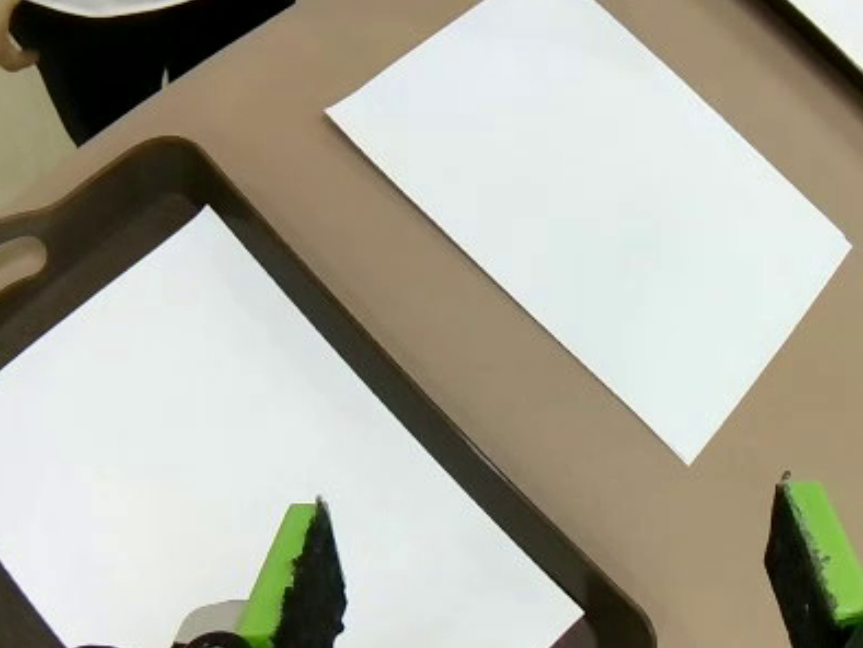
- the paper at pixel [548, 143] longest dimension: 300 mm
